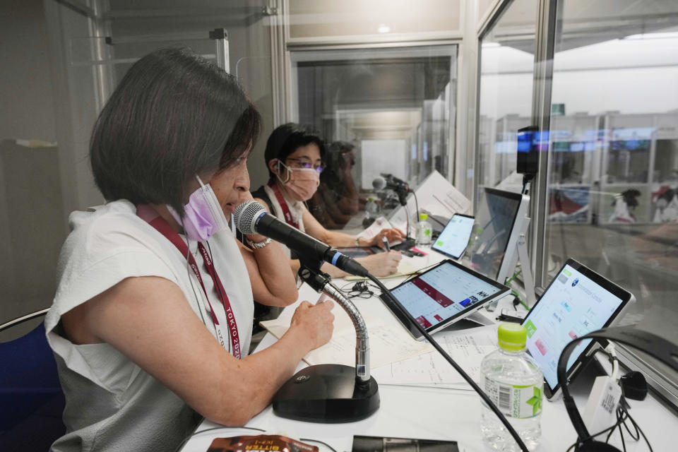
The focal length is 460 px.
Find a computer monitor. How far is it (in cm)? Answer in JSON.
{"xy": [497, 233], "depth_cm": 95.8}
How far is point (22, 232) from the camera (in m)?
1.281
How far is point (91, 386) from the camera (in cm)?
56.9
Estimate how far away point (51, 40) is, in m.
1.267
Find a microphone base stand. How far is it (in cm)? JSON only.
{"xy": [330, 378], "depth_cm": 60.0}
